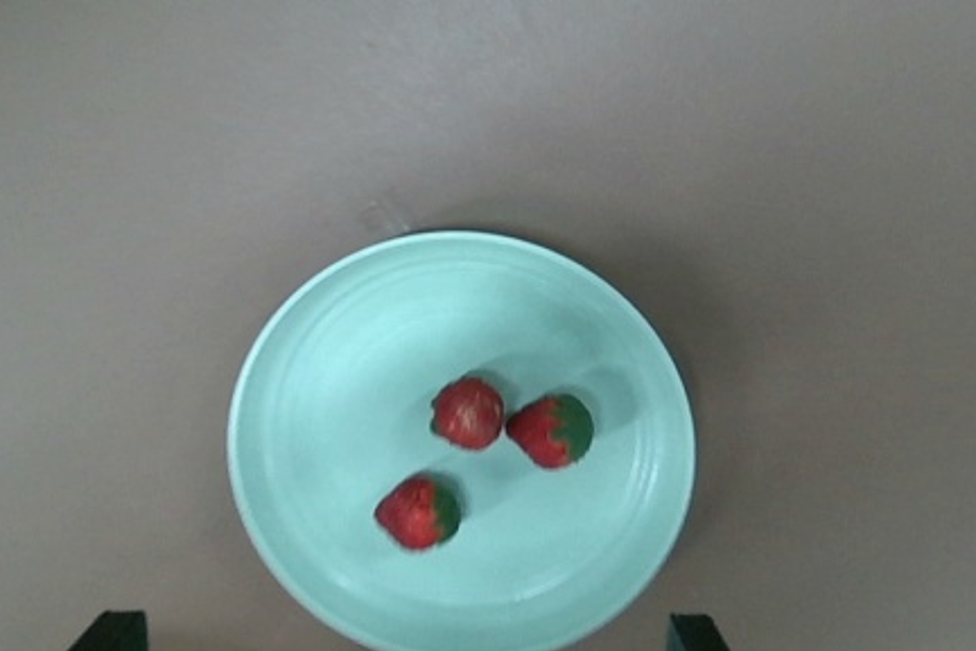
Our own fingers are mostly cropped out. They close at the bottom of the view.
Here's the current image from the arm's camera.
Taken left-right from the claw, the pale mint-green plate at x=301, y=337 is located 6.0 cm left.
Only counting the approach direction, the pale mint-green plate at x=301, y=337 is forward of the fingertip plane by 21.3 cm.
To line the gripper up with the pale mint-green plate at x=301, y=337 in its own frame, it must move 2.8 cm up.
